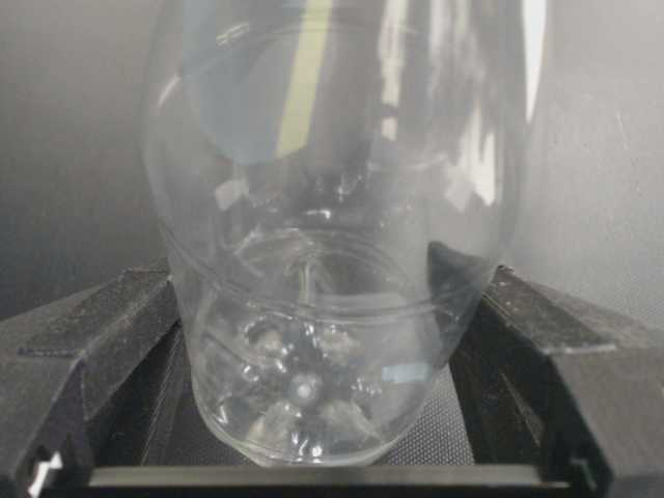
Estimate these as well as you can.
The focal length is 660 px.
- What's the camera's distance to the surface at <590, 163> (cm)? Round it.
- About 20 cm.
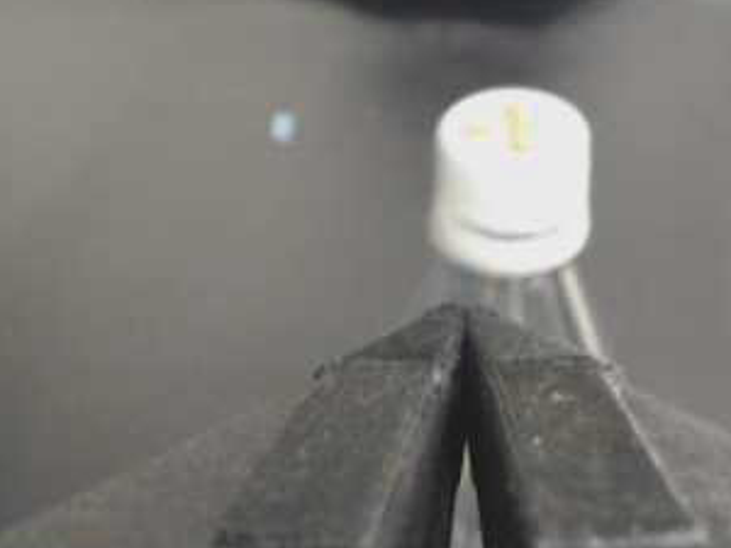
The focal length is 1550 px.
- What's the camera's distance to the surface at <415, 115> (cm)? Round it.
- About 58 cm.
